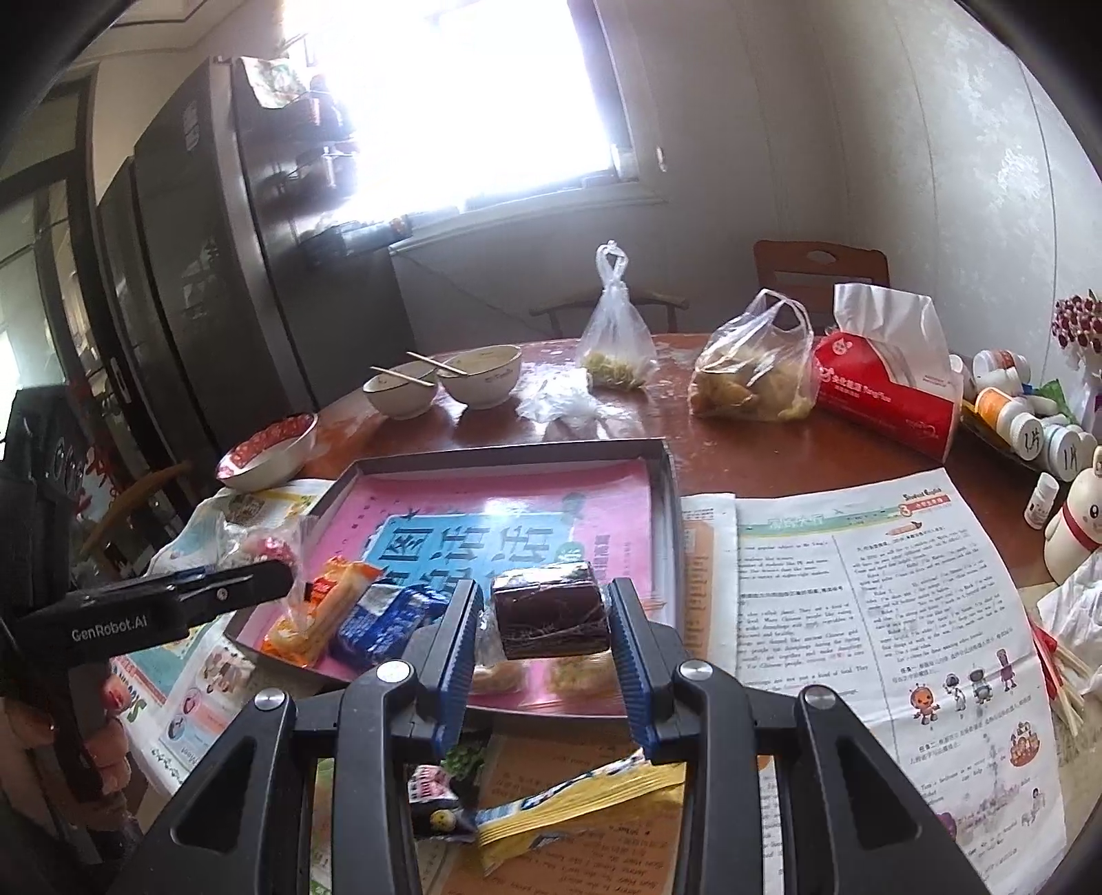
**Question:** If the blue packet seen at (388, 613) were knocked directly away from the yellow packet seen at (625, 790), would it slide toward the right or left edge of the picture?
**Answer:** left

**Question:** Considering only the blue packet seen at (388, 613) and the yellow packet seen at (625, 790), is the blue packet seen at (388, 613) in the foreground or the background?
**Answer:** the background

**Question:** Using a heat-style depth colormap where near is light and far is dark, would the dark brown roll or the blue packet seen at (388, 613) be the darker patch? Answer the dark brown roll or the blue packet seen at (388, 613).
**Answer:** the blue packet

